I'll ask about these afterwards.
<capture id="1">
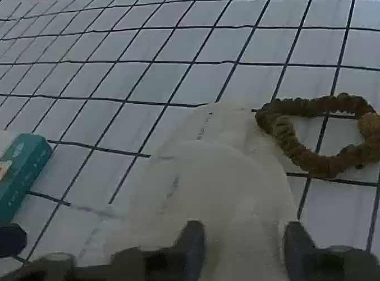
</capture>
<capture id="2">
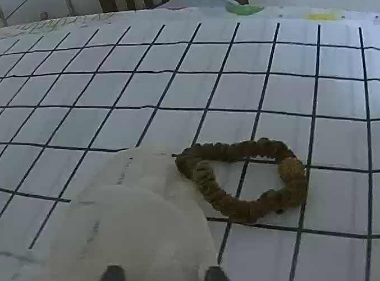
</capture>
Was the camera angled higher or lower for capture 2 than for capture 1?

Higher.

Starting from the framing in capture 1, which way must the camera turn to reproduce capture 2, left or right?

Right.

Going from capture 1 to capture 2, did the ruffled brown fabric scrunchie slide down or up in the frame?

Down.

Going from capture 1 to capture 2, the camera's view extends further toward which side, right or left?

Right.

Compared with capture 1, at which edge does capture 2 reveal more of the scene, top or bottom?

Top.

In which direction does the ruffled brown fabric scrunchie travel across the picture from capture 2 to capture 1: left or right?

Right.

